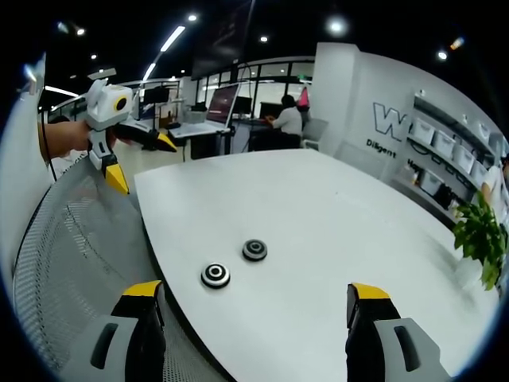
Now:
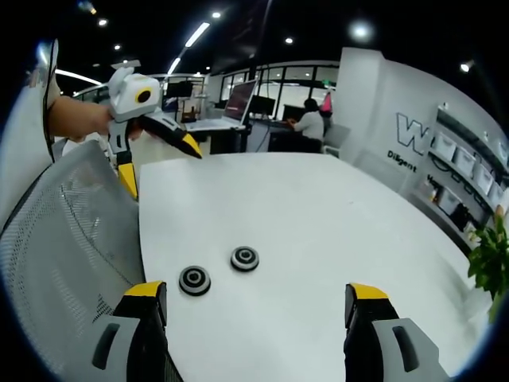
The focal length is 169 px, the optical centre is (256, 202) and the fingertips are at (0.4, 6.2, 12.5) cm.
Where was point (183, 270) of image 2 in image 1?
[204, 266]
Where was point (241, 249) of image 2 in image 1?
[251, 242]
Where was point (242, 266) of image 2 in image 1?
[254, 256]
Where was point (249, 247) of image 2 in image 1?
[257, 240]
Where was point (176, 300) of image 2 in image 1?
[199, 294]
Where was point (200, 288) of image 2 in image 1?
[222, 281]
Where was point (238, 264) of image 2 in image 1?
[250, 255]
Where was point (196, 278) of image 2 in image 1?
[217, 272]
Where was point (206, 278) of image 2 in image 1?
[226, 271]
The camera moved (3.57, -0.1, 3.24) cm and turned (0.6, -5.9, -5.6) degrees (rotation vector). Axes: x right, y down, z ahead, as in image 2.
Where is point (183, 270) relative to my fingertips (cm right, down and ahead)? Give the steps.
In image 1: (204, 266)
Lens distortion: too large to triangulate
Depth: about 20.4 cm
Right of the camera: about -10.1 cm
Down from the camera: about 9.5 cm
From the fingertips = (right, down, depth) - fingertips = (-10.1, 9.5, 20.4) - (0.4, 6.2, 12.5) = (-10.5, 3.3, 7.9) cm
Between the fingers? no
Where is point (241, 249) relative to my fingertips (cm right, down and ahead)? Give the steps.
In image 1: (251, 242)
Lens distortion: small
Without the rotation = (251, 242) rotated by (-0.6, 5.9, 5.6) degrees = (264, 244)
Parallax in x = 264 - 241 = 23 px
Pixels from centre = 264 - 256 = 8 px
Depth = (focal length * move right - pixels from centre * move ahead) / parallax = (169 * 3.57 - 8 * 3.24) / 23 = (603.33 - 25.92) / 23 = 577.41 / 23 = 25.1 cm
Right of the camera: about -2.3 cm
Down from the camera: about 7.2 cm
From the fingertips = (right, down, depth) - fingertips = (-2.3, 7.2, 25.1) - (0.4, 6.2, 12.5) = (-2.7, 1.0, 12.6) cm
Between the fingers? no
